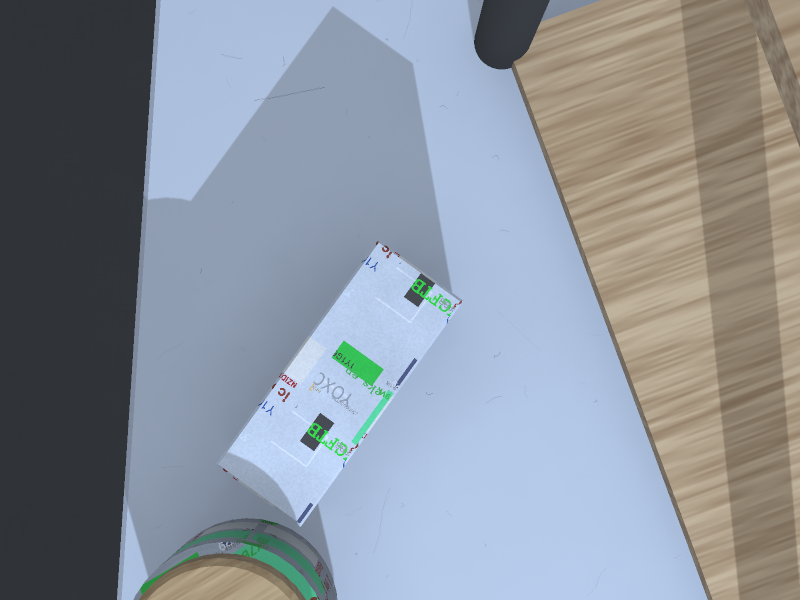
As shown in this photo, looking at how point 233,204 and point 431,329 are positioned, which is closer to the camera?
point 431,329

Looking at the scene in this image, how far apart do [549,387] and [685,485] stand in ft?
0.193

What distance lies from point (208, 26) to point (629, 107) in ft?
0.506

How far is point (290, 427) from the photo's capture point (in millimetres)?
466

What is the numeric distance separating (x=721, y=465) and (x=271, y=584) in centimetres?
17.4

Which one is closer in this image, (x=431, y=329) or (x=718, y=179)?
(x=431, y=329)

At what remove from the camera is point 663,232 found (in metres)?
0.526

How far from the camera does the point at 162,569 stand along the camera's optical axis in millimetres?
457

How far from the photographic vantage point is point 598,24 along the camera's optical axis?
52.8 cm

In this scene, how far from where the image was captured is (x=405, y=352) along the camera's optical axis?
46.7 centimetres

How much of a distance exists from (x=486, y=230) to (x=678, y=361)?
3.25 inches

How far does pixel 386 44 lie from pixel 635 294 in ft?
0.417

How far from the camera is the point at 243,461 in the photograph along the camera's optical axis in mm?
466

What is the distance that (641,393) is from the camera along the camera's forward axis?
1.717 feet

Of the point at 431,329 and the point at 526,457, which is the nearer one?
the point at 431,329

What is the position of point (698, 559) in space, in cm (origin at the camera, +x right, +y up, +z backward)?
(10.4, -9.1, -52.1)

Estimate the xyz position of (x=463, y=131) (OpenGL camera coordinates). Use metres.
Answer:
(0.023, 0.061, -0.538)

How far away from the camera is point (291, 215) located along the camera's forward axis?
1.762 feet

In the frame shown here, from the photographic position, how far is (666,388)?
1.717 ft

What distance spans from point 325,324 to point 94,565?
0.742 metres

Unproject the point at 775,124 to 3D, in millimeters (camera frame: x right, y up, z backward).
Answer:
(133, 62, -527)
